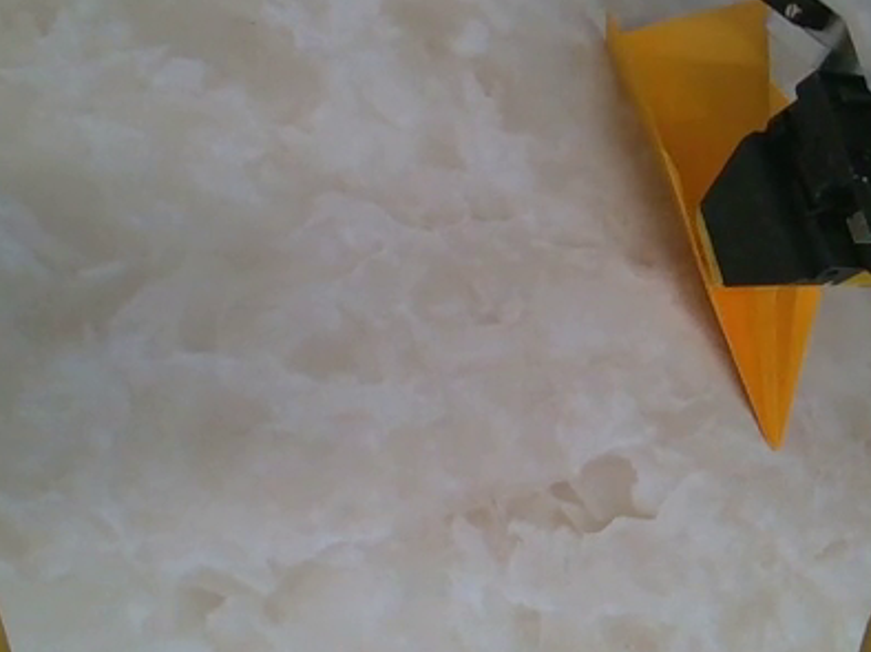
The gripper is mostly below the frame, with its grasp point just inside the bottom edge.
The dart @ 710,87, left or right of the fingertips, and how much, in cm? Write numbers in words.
Thirteen centimetres to the right.
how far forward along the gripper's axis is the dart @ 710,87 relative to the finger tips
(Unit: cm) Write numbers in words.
Thirty-three centimetres.
